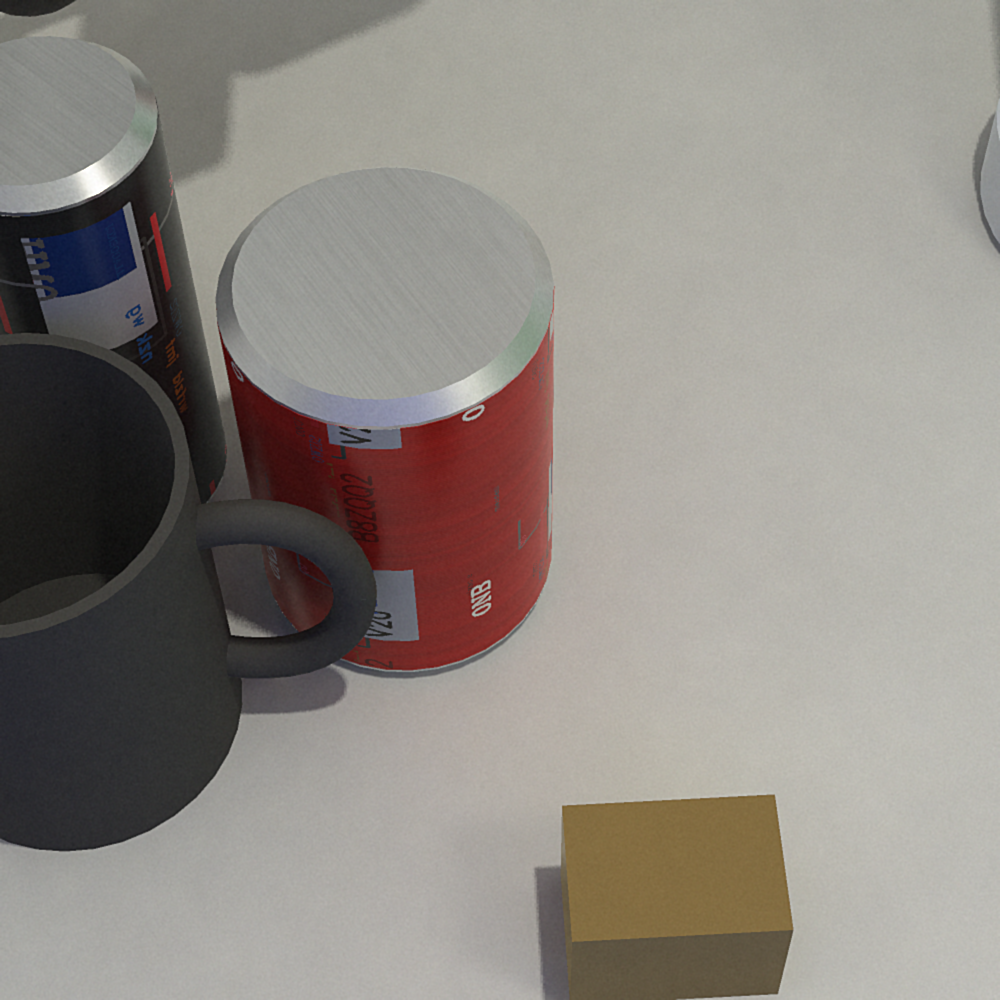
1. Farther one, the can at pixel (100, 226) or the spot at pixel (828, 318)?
the spot at pixel (828, 318)
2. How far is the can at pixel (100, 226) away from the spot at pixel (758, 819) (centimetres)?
19.3cm
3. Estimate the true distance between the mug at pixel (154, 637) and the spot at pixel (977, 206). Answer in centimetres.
29.2cm
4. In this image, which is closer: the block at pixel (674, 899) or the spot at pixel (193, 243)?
the block at pixel (674, 899)
